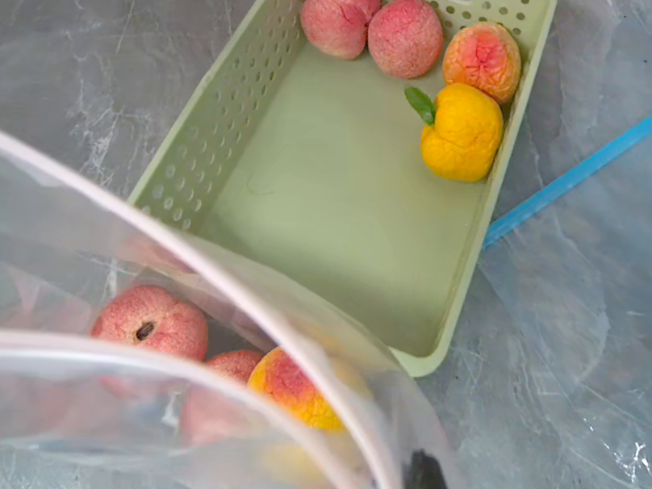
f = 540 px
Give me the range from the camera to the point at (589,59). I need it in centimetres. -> 44.9 centimetres
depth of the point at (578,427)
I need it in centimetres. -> 35.3 centimetres
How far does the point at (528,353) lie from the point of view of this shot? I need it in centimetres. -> 37.2 centimetres
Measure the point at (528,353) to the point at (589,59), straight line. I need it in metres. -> 0.258 metres
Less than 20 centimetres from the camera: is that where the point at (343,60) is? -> nope
